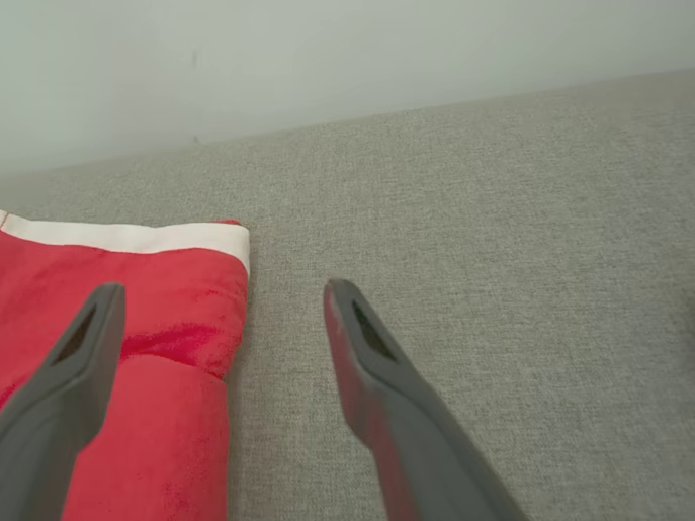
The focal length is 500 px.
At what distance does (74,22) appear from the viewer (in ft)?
1.485

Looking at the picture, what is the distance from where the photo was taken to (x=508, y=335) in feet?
0.738

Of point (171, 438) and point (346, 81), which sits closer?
point (171, 438)

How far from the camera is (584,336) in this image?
222mm

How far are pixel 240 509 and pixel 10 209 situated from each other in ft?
0.980

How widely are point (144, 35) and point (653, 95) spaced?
0.424 metres

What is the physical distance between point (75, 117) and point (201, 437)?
0.496m

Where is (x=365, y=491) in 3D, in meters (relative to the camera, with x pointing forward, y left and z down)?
(0.185, -0.007, 0.086)

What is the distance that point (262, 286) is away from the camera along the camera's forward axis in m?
0.255

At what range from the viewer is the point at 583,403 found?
0.668ft

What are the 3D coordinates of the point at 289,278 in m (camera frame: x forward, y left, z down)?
(0.257, 0.031, 0.009)

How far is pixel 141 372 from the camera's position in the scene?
18.1 centimetres

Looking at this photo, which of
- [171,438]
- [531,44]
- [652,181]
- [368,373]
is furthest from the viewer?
[531,44]

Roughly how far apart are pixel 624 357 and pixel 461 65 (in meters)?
0.388

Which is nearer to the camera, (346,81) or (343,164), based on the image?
(343,164)

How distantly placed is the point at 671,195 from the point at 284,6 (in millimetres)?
355

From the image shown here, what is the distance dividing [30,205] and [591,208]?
363 mm

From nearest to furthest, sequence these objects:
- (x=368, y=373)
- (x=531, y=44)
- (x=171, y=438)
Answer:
1. (x=368, y=373)
2. (x=171, y=438)
3. (x=531, y=44)

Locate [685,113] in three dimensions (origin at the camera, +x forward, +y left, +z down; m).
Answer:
(0.331, -0.193, -0.085)

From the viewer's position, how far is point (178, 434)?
6.52 inches

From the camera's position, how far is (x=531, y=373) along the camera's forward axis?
21.2 centimetres

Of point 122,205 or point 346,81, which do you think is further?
point 346,81

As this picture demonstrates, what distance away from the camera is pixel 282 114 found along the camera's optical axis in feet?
1.791
